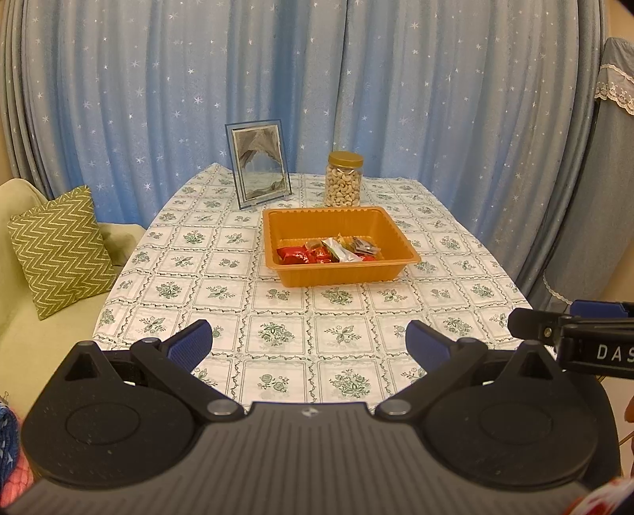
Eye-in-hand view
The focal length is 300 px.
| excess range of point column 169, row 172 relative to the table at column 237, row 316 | 22.6 inches |
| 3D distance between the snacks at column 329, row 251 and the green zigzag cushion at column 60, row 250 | 35.9 inches |
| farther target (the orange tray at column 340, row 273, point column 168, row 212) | point column 168, row 212 |
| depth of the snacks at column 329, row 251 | 22.8 inches |
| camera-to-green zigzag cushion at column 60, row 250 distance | 29.5 inches |
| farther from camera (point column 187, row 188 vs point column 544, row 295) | point column 544, row 295 |
